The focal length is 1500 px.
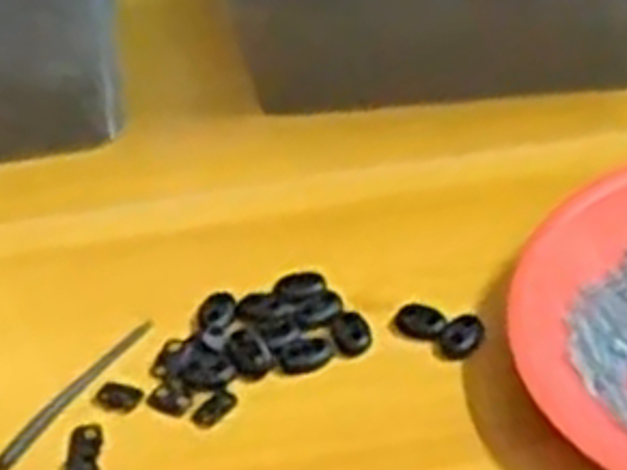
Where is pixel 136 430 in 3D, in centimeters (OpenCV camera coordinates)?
(-6.8, 7.6, 59.3)

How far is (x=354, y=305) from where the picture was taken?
0.63m

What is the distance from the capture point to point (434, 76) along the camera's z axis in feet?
2.48

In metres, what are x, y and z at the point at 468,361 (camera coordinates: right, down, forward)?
(0.062, 0.050, 0.592)

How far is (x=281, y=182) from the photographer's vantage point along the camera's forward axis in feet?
2.30

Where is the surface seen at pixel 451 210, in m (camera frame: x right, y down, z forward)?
(0.062, -0.011, 0.666)

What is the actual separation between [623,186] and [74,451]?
24.8cm

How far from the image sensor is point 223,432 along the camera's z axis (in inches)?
23.19

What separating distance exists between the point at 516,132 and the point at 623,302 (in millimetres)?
144

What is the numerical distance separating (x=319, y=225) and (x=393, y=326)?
0.08m

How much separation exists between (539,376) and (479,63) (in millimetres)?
221

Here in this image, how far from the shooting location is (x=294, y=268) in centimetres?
65.1

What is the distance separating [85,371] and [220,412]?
6.0cm

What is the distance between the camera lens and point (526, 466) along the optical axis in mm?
560

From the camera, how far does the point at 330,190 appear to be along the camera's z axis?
0.69m

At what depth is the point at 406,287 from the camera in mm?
635

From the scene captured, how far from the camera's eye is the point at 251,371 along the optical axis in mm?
607
